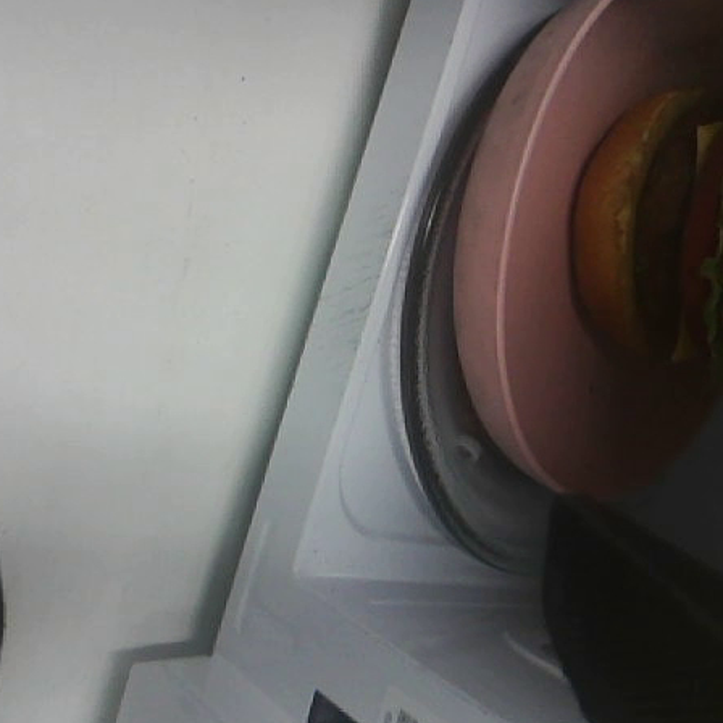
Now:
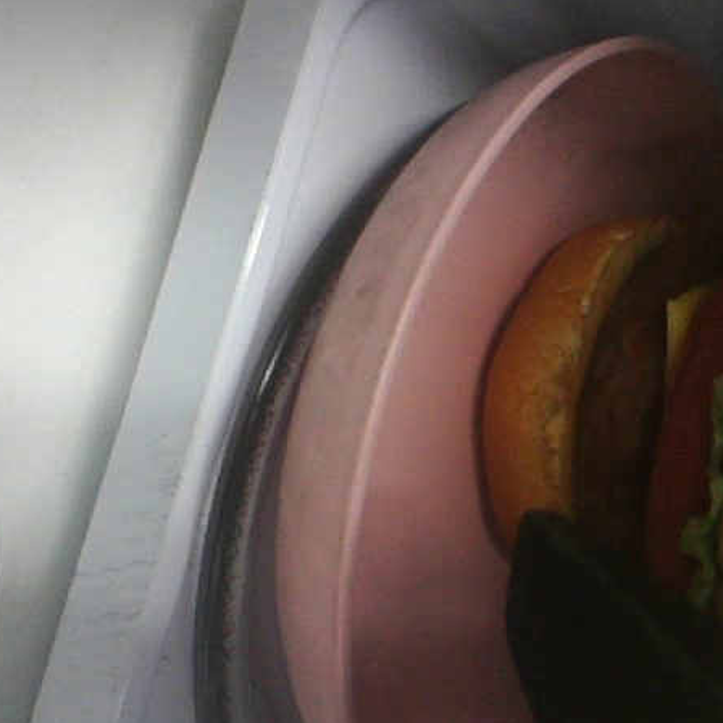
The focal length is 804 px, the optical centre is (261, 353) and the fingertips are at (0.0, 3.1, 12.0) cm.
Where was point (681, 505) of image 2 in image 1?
[701, 251]
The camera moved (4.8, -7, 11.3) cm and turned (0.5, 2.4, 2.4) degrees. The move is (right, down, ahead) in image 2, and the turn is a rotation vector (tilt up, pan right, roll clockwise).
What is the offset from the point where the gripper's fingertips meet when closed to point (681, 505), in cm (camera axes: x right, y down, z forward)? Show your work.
Match in image 1: (701, 251)
Lens distortion: small
Without the rotation = (701, 251) rotated by (-0.5, -2.4, -2.4) degrees = (653, 243)
Parallax in y = 243 - 505 = -262 px
Pixels from centre = 243 - 353 = -110 px
Depth = (focal length * move down - pixels from centre * move ahead) / parallax = (804 * (-7) - (-110) * 11.3) / (-262) = (-5628 - (-1243)) / (-262) = -4385 / (-262) = 16.7 cm
Right of the camera = (x - centre x) * depth / focal length = (681 - 261) * 16.7 / 804 = 8.7 cm
Down from the camera = (y - centre y) * depth / focal length = (505 - 353) * 16.7 / 804 = 3.2 cm
From the fingertips = (right, down, depth) - fingertips = (8.7, 3.2, 16.7) - (0.0, 3.1, 12.0) = (8.7, 0.1, 4.7) cm
Between the fingers? no
